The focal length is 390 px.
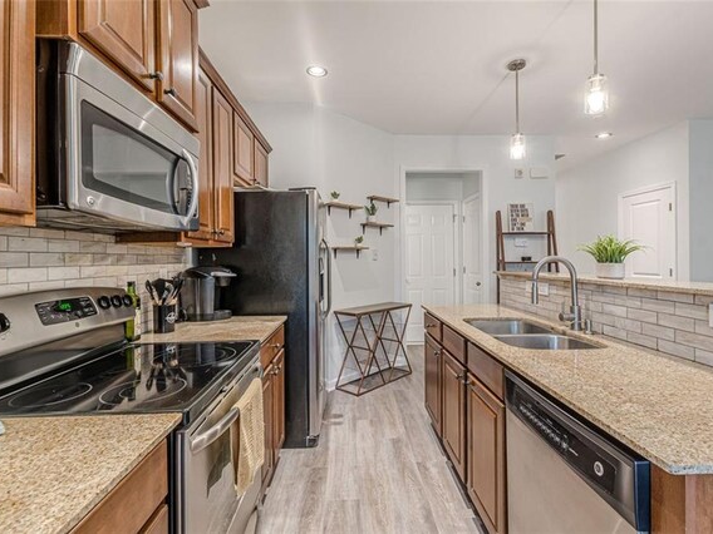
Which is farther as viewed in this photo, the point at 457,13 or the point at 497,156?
the point at 497,156

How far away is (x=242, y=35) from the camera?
253cm

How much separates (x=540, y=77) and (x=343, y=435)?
3.21 metres

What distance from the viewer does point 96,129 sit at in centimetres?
105

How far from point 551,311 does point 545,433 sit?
141 centimetres

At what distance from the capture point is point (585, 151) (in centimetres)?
536

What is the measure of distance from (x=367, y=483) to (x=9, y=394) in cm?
173

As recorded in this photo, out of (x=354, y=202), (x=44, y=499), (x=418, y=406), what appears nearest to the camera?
(x=44, y=499)

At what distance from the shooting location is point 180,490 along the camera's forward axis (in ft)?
3.20

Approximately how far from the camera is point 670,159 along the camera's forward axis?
4.28 m

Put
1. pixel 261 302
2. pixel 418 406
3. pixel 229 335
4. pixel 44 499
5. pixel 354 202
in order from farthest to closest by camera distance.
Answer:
pixel 354 202 → pixel 418 406 → pixel 261 302 → pixel 229 335 → pixel 44 499

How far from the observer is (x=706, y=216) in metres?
4.01

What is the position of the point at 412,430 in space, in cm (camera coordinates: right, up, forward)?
(41, -121, 283)

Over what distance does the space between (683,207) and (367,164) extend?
3.46m

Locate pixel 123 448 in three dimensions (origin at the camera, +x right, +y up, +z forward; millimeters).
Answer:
(-471, -367, 789)

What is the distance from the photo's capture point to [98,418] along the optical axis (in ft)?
3.08

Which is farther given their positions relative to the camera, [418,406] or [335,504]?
[418,406]

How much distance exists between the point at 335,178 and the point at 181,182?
2430mm

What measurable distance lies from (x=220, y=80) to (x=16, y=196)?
5.60ft

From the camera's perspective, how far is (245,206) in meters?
2.62

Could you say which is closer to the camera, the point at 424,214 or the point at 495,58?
the point at 495,58

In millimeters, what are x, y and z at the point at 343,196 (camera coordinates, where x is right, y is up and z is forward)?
(-134, 728, 3957)

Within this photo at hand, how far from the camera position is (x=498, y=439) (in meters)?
1.48
